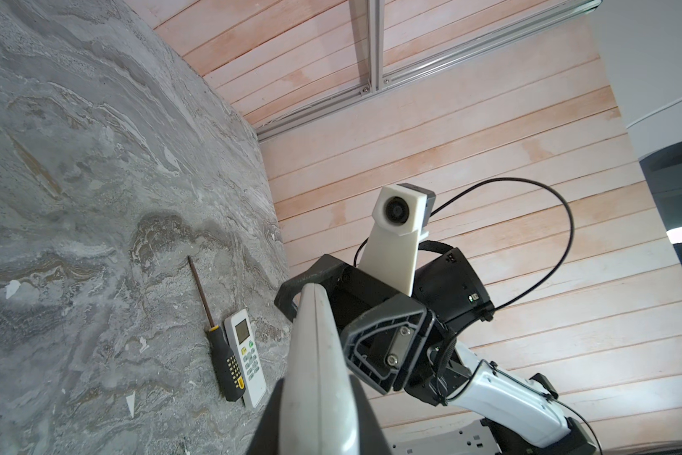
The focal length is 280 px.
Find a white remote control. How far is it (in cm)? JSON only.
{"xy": [236, 323], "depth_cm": 43.4}
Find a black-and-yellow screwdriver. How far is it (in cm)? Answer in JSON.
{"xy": [225, 364], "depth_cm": 37.4}
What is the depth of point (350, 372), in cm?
20.2
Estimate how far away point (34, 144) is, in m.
0.237
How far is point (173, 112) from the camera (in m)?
0.449
